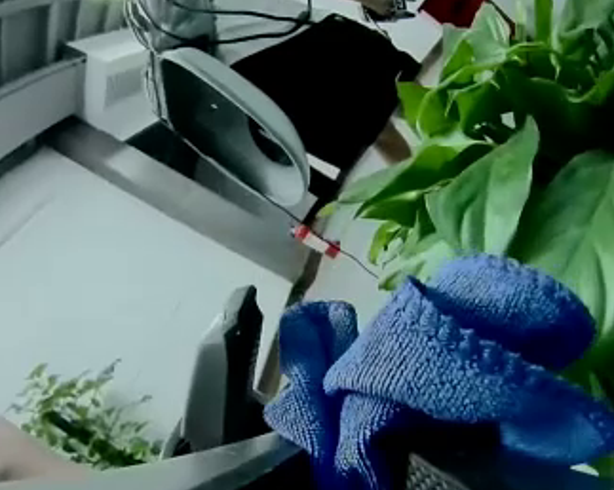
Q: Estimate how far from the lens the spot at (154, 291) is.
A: 247.9 centimeters
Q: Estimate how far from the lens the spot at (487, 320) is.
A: 7.3 centimeters
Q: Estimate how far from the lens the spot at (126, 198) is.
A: 284.0 centimeters
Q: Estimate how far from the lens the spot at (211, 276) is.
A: 277.1 centimeters
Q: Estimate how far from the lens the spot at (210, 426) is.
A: 10.6 centimeters
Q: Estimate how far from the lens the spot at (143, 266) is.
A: 255.6 centimeters
